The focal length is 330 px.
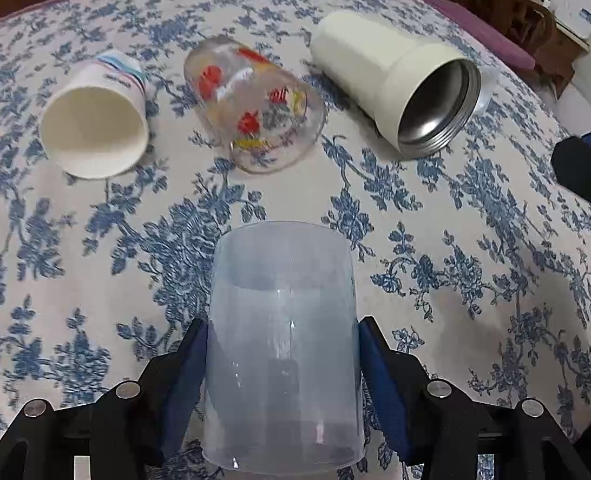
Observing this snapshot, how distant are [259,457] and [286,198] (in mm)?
152

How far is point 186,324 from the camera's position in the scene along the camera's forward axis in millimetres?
154

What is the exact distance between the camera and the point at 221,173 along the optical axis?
20.8 cm

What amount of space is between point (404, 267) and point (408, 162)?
9.6 cm

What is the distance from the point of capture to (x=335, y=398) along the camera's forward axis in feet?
0.309

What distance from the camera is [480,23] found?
0.947 m

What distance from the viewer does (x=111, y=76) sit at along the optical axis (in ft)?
0.533

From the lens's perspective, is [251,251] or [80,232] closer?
[251,251]

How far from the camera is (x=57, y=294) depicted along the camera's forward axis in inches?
5.78

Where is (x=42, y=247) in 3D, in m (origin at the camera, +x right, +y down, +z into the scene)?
(-0.151, 0.004, 0.157)

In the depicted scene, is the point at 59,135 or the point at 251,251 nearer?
the point at 251,251

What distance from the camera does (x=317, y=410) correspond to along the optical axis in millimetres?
90

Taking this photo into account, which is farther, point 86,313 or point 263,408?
point 86,313

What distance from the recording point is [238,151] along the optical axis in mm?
217

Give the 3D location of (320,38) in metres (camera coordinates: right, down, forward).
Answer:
(0.022, -0.174, 0.249)

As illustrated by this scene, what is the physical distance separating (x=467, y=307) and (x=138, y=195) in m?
0.216

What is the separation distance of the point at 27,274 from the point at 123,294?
6.8cm
